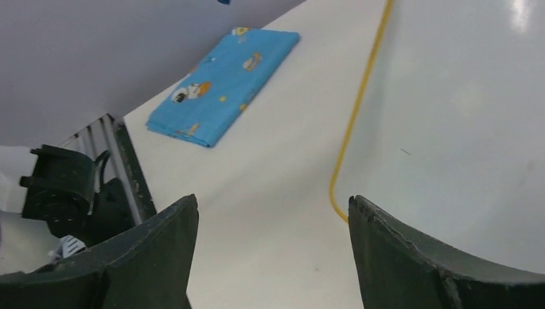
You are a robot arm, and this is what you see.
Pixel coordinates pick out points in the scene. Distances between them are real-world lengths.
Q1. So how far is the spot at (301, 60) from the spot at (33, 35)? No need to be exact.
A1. 46 cm

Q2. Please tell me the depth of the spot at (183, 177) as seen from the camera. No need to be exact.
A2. 53 cm

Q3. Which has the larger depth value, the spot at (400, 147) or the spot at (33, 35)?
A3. The spot at (33, 35)

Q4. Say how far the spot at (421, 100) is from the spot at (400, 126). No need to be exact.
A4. 3 cm

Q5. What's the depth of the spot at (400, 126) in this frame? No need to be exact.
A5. 30 cm

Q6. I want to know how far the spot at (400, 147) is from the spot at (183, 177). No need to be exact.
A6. 34 cm

